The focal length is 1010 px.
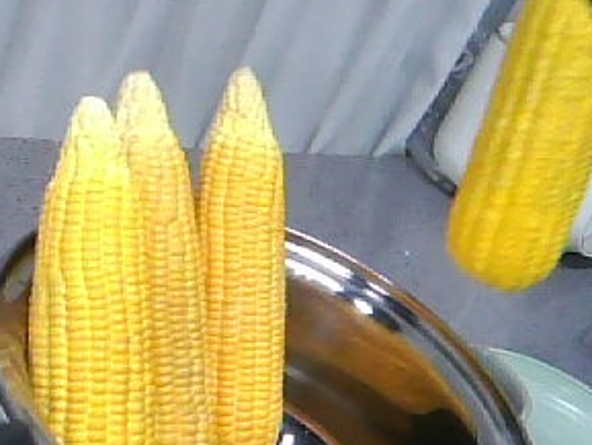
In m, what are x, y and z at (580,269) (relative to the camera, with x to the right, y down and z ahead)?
(0.294, 0.049, 1.037)

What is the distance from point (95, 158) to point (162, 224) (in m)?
0.05

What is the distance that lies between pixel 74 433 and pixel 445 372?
189 millimetres

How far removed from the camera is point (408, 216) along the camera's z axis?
3.232 ft

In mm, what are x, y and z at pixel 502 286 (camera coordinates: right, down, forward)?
(89, 28, 435)

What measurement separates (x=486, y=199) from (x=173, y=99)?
48.7cm

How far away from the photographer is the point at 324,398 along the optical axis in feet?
1.73

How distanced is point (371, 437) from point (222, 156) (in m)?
0.16

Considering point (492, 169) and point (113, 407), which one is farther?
point (492, 169)

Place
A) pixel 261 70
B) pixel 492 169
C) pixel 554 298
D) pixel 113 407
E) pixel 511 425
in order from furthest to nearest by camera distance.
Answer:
1. pixel 554 298
2. pixel 261 70
3. pixel 511 425
4. pixel 492 169
5. pixel 113 407

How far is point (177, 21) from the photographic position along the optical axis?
83.2 centimetres

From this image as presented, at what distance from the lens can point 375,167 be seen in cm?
104.6

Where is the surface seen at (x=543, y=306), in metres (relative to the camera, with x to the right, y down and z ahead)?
(0.227, 0.077, 0.924)

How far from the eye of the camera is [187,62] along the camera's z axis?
85.6cm

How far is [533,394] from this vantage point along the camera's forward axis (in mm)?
739

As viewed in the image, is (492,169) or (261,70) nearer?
(492,169)

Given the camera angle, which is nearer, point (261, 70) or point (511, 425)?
point (511, 425)

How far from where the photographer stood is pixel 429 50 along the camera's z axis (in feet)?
3.31

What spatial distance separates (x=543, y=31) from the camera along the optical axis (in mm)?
396

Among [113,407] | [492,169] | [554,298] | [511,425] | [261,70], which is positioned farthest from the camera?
[554,298]

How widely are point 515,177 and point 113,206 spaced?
0.536ft

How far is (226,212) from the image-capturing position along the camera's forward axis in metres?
0.47

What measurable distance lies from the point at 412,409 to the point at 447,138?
22.17 inches
